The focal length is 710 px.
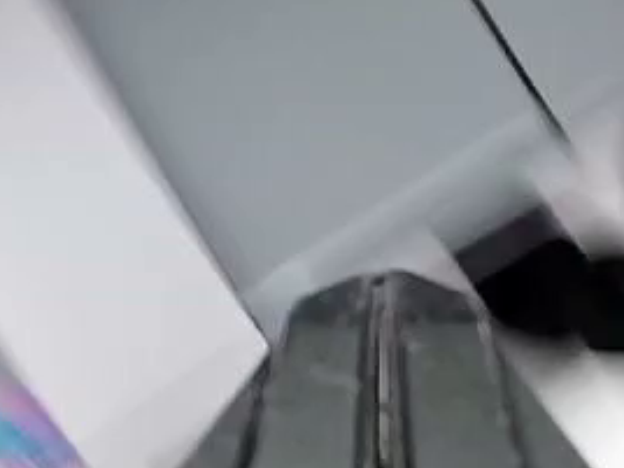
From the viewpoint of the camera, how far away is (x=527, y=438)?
62mm

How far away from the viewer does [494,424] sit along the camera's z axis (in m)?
0.062

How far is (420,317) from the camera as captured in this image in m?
0.077

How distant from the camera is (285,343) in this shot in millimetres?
75

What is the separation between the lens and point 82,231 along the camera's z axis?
5.083 ft

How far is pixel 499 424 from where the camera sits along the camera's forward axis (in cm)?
6.2

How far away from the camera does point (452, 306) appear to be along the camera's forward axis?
0.261 ft
